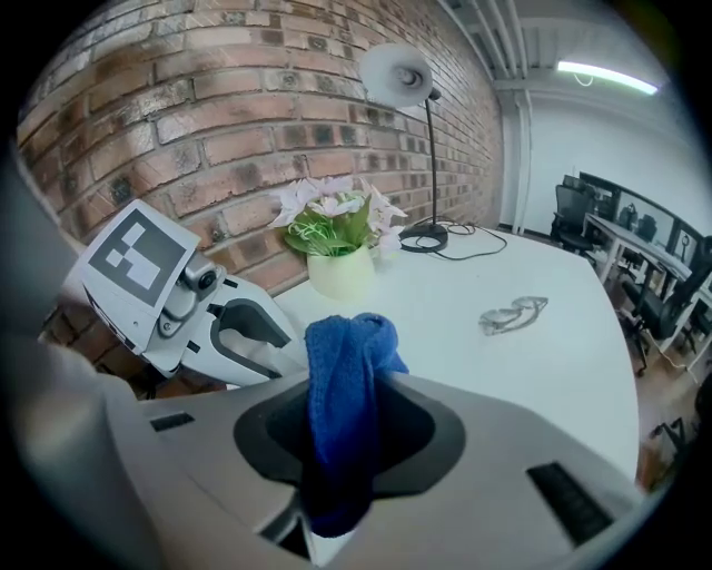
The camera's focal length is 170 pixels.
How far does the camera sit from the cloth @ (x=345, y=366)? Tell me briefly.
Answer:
Somewhere near 7.0 cm.
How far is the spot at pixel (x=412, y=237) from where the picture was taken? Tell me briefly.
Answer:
The spot at pixel (x=412, y=237) sits about 47.8 cm away.
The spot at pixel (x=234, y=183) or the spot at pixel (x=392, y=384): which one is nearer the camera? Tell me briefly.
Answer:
Pretty sure it's the spot at pixel (x=392, y=384).
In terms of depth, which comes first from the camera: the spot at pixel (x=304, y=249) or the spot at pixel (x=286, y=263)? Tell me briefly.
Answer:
I'd say the spot at pixel (x=304, y=249).
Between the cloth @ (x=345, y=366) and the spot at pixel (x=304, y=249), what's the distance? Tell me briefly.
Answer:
About 22.9 cm apart.
